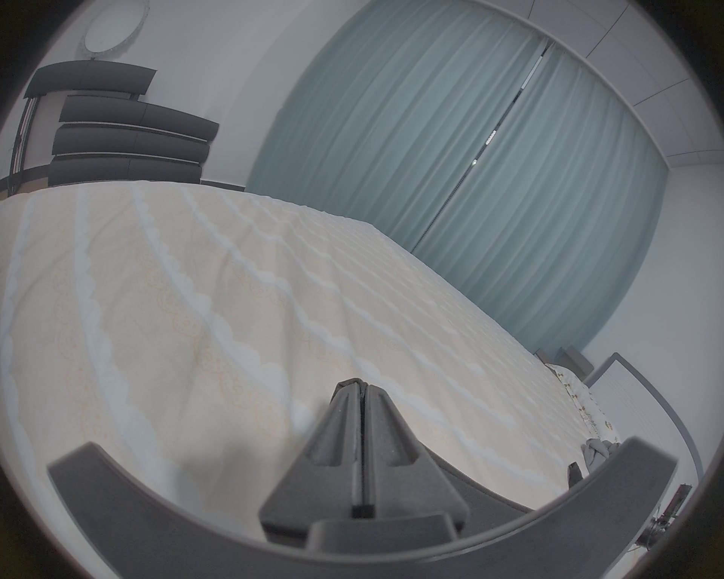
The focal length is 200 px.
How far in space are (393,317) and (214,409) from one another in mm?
234

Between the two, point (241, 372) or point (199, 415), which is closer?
point (199, 415)

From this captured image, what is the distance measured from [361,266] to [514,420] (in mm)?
378

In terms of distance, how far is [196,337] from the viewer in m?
0.099

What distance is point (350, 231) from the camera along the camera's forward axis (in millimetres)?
598

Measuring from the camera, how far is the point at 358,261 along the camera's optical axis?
0.397 metres

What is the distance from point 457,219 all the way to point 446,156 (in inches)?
17.09

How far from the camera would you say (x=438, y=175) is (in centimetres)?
112.4

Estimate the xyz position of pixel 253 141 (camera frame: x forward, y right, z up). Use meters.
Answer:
(1.341, -0.960, 1.324)

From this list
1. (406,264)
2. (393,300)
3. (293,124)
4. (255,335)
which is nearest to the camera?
(255,335)

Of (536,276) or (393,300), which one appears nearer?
(393,300)

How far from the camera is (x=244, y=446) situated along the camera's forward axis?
7.1 cm

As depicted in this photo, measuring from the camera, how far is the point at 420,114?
103.7 cm

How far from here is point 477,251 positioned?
3.787ft

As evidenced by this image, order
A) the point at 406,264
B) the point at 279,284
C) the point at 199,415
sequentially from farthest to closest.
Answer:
the point at 406,264, the point at 279,284, the point at 199,415

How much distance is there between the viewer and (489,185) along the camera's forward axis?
1.010 metres

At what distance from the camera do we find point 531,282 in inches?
42.65

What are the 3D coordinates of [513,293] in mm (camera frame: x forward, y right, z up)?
(1149, 1055, -21)

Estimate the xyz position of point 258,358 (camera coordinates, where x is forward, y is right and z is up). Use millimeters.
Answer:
(116, -67, -45)

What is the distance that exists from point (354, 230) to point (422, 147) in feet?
3.201

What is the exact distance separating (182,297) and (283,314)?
0.082 m

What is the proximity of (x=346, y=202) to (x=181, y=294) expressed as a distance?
145.2cm

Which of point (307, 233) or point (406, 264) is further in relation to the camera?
point (406, 264)
